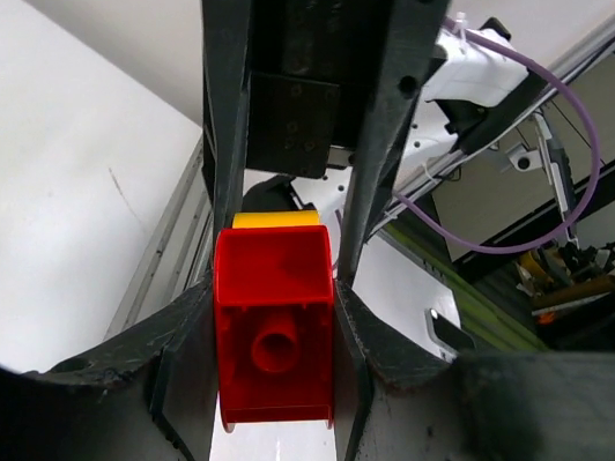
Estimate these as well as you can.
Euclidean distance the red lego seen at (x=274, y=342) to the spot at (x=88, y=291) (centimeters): 38.9
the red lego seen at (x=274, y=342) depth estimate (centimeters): 12.2
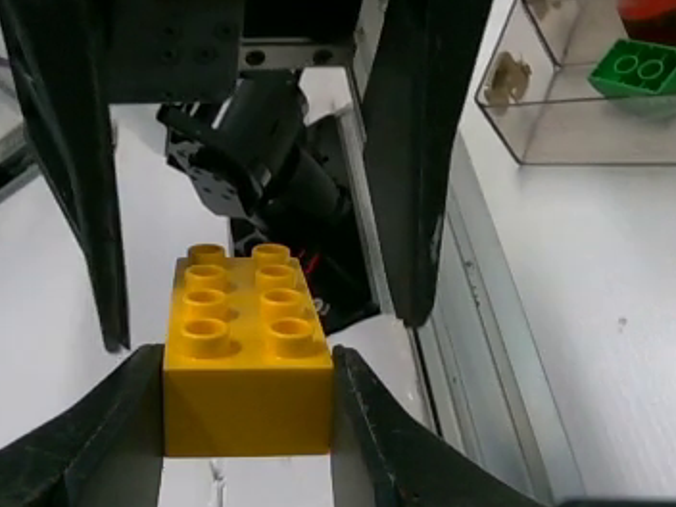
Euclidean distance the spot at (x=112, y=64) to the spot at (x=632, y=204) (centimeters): 31.8
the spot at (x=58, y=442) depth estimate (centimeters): 9.0
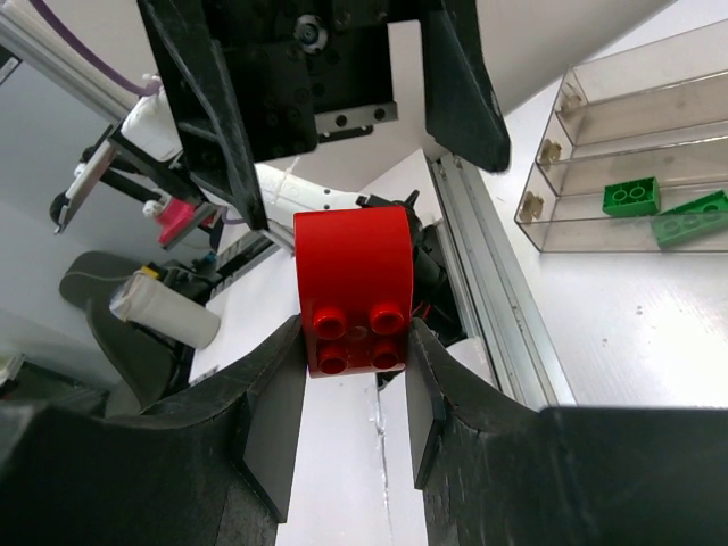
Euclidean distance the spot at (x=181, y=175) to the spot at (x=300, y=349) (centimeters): 44.2
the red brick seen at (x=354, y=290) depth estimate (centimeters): 12.3
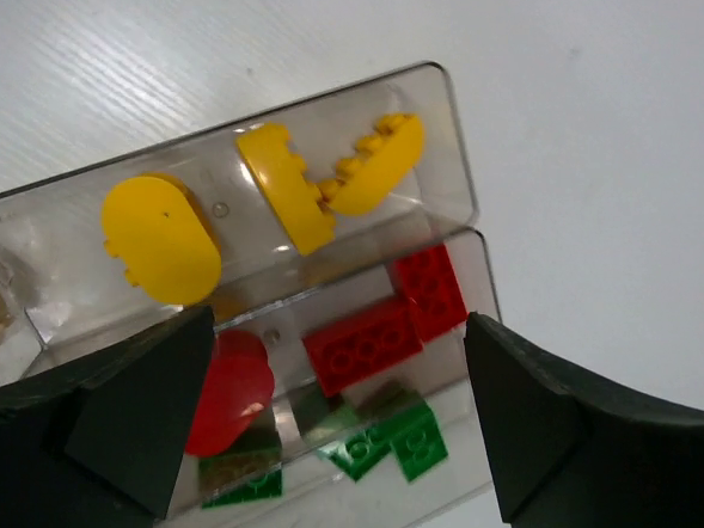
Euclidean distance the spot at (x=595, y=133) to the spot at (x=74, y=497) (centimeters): 33.3
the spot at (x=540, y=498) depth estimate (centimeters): 8.8
